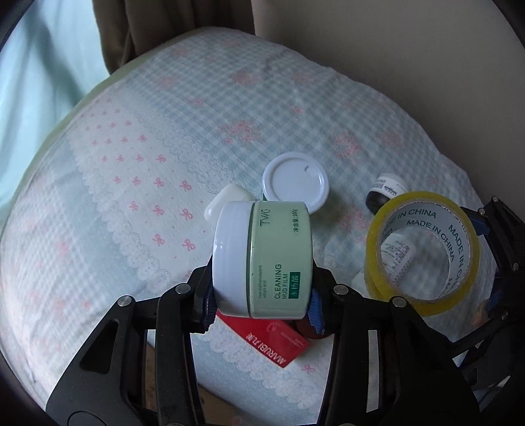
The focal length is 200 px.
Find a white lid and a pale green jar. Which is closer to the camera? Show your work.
White lid: at (294, 176), depth ≈ 20.2 cm
Pale green jar: at (261, 268), depth ≈ 8.3 cm
Depths: 8.3 < 20.2
Closer to the camera: pale green jar
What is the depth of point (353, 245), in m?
0.23
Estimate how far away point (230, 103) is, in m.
0.29
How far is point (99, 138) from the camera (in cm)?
26.7
